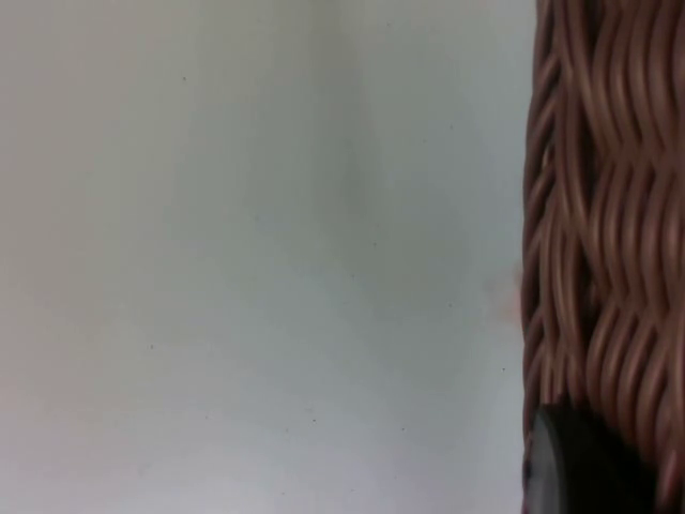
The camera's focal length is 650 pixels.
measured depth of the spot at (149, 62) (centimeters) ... 32
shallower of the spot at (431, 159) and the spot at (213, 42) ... spot at (213, 42)
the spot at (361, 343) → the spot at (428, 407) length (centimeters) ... 6
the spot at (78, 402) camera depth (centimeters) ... 30
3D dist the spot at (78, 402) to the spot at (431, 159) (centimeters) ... 24
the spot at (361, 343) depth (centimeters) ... 37
